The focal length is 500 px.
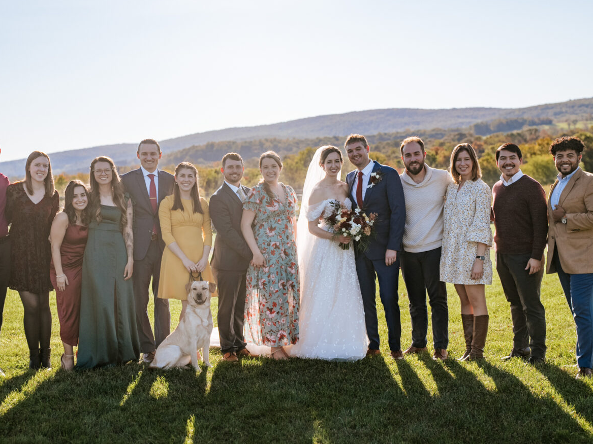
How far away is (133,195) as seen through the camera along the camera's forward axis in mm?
5877

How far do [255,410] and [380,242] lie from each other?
241 centimetres

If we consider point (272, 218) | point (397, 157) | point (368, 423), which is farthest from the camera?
point (397, 157)

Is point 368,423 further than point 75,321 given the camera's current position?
No

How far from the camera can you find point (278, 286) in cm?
577

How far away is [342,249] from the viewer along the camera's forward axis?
229 inches

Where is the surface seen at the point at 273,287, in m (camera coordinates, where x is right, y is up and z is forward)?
(-0.27, -0.77, 5.77)

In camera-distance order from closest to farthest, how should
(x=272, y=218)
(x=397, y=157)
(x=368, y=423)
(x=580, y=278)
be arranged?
(x=368, y=423) < (x=580, y=278) < (x=272, y=218) < (x=397, y=157)

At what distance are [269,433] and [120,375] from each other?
2049 mm

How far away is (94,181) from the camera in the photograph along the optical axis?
5499 millimetres

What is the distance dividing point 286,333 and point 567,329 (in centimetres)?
428

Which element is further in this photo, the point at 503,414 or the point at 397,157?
the point at 397,157

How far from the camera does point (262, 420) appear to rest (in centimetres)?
406

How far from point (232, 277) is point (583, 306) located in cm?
370

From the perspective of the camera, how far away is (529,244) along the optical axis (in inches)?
211

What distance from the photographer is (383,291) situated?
5.72 metres

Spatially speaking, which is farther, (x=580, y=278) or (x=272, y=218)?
(x=272, y=218)

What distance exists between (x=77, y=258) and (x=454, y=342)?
5.11 metres

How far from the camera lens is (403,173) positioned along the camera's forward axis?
5.97 meters

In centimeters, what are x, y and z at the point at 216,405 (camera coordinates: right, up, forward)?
(-71, -164, 437)

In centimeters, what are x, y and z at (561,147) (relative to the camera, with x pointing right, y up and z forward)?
(260, 73, 498)

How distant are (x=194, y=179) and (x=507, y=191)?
351 centimetres

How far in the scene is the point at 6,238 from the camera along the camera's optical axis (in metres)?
5.44
